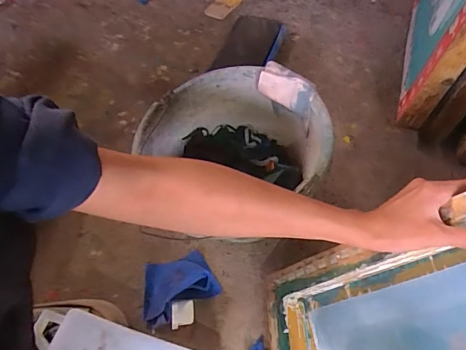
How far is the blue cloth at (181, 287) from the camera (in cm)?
53.2
